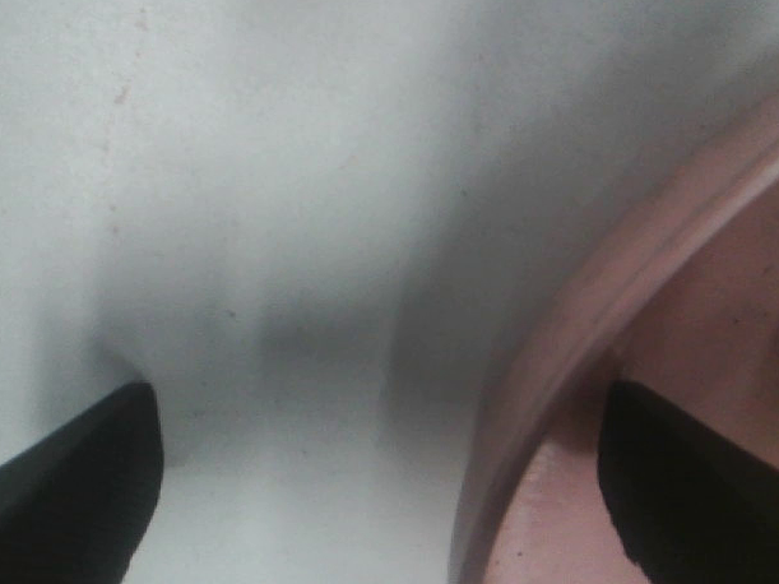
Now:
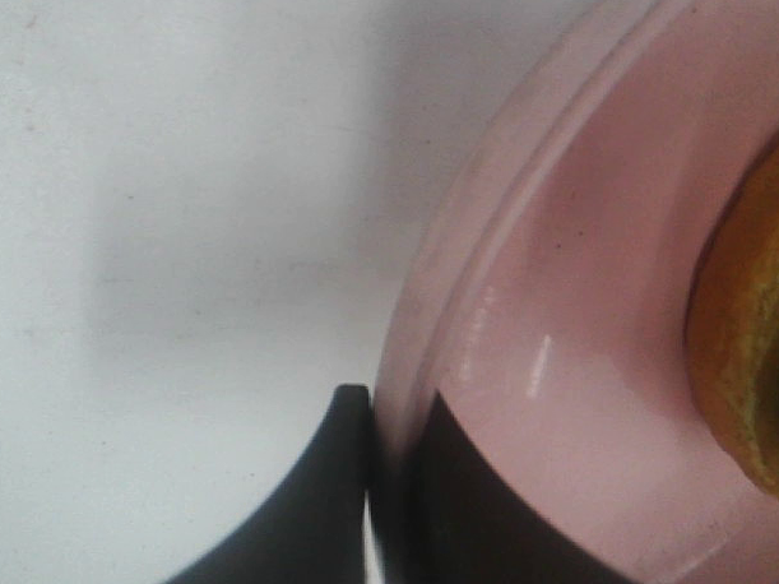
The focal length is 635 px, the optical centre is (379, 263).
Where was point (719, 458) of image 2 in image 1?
out of view
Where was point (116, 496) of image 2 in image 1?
out of view
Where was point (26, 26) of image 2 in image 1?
[113, 96]
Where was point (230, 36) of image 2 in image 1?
[374, 105]
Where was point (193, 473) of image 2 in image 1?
out of view
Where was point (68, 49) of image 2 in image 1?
[166, 125]
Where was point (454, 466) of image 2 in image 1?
on the gripper
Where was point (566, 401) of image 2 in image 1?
out of view
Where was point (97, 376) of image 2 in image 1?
[186, 516]
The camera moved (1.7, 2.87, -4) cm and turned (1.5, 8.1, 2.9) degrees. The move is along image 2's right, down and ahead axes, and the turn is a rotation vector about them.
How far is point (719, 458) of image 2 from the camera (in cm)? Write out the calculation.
Same point in image 1: out of view, so can't triangulate
Depth by eye ≈ 16.2 cm
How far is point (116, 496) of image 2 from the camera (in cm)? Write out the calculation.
Same point in image 1: out of view, so can't triangulate
Depth by eye ≈ 17.5 cm
